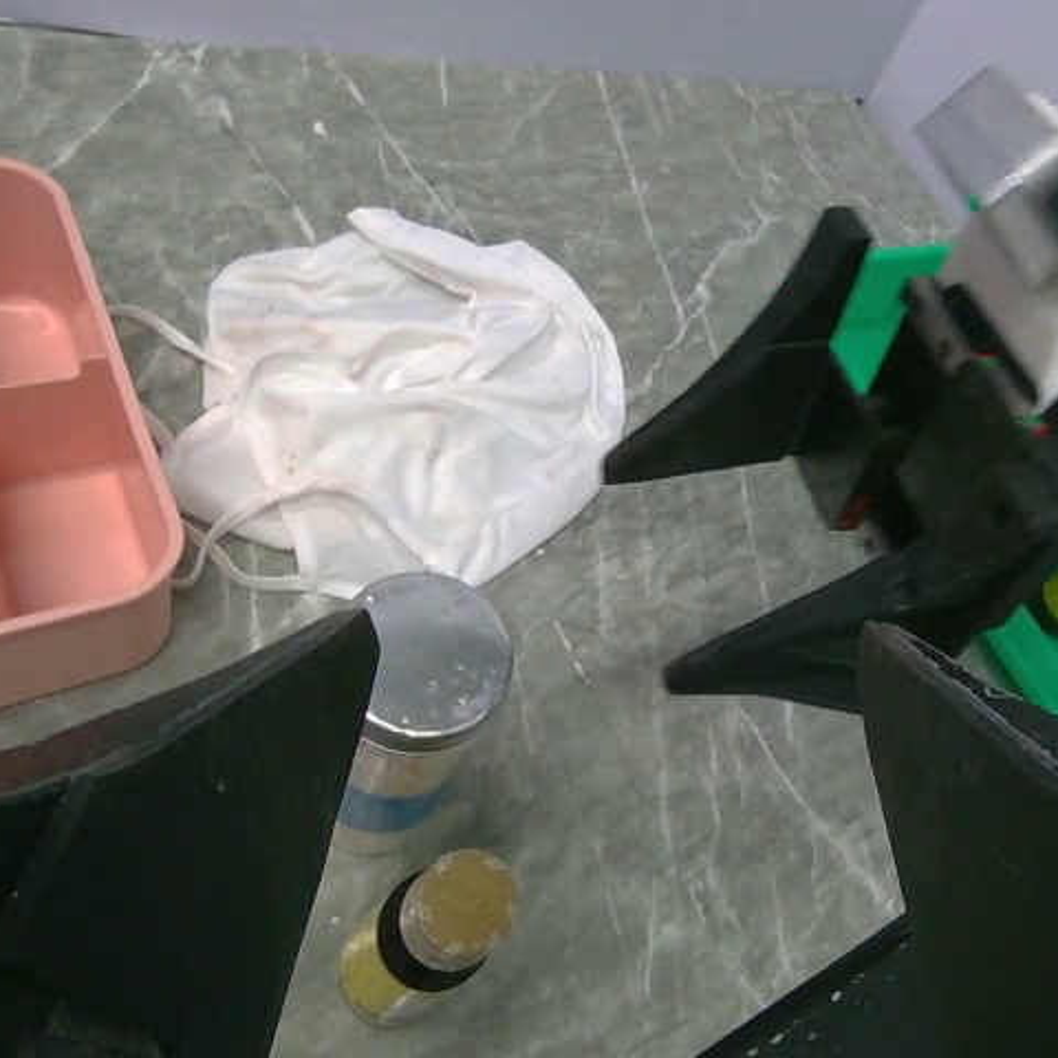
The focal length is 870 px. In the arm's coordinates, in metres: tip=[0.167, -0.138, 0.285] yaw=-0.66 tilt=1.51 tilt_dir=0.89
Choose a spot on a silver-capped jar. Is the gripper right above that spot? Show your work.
Silver-capped jar: pixel (444, 640)
Where the gripper would land: (384, 932)
Error right in the image ~ -0.014 m, after correcting for the viewing angle (in raw pixels, the point is right of the landing spot)
Error up in the image ~ 0.057 m
Image right, in the arm's axes = (cos(yaw), sin(yaw)) = (cos(-0.66), sin(-0.66)) = (0.790, -0.613)
Image up, in the arm's axes = (-sin(yaw), cos(yaw)) = (0.613, 0.790)
Move = error right * image right + error up * image up = -0.014 * (0.790, -0.613) + 0.057 * (0.613, 0.790) = (0.024, 0.054) m
Target = tip + move = (0.167, -0.138) + (0.024, 0.054) = (0.191, -0.084) m
Distance to move = sqrt(0.024**2 + 0.054**2) = 0.059 m
Lined up (within 0.02 m)? 0.059 >= 0.02, so no
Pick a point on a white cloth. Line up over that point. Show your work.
White cloth: pixel (415, 384)
Where the gripper would land: (384, 932)
Error right in the image ~ -0.040 m, after correcting for the viewing angle (in raw pixels, the point is right of the landing spot)
Error up in the image ~ 0.278 m
Image right, in the arm's axes = (cos(yaw), sin(yaw)) = (cos(-0.66), sin(-0.66)) = (0.790, -0.613)
Image up, in the arm's axes = (-sin(yaw), cos(yaw)) = (0.613, 0.790)
Move = error right * image right + error up * image up = -0.040 * (0.790, -0.613) + 0.278 * (0.613, 0.790) = (0.139, 0.244) m
Target = tip + move = (0.167, -0.138) + (0.139, 0.244) = (0.306, 0.106) m
Distance to move = sqrt(0.139**2 + 0.244**2) = 0.281 m
Lined up already (within 0.02 m)? 0.281 >= 0.02, so no
